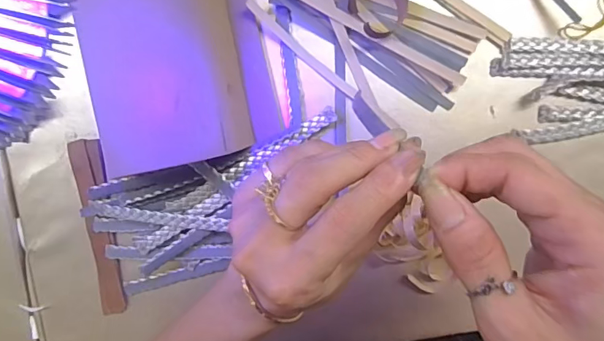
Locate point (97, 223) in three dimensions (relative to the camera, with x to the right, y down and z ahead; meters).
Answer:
(-0.192, 0.049, 0.403)

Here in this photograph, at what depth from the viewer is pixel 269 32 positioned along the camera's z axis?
0.391m

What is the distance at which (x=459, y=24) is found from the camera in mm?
383

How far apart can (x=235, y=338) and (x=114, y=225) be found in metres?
0.200

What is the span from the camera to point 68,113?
1.341 feet

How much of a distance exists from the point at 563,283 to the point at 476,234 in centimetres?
3.4

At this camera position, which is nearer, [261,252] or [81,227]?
[261,252]

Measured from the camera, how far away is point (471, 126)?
39.7 centimetres

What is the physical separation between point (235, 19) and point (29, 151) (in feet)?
0.777

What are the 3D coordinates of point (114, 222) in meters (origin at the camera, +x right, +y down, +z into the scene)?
(-0.178, 0.049, 0.409)

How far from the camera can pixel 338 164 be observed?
18.7cm

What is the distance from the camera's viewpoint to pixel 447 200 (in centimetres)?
18.9

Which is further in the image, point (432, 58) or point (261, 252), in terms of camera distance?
point (432, 58)

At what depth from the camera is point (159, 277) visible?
41.5 cm

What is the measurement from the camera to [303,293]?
186mm

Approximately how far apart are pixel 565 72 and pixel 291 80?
226 mm

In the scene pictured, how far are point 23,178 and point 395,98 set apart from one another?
1.181 feet

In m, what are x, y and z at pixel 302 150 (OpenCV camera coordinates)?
(-0.001, -0.010, 0.214)

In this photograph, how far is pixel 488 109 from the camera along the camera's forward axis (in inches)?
15.54

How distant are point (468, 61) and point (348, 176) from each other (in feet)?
0.835

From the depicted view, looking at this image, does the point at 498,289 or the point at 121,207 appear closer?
the point at 498,289
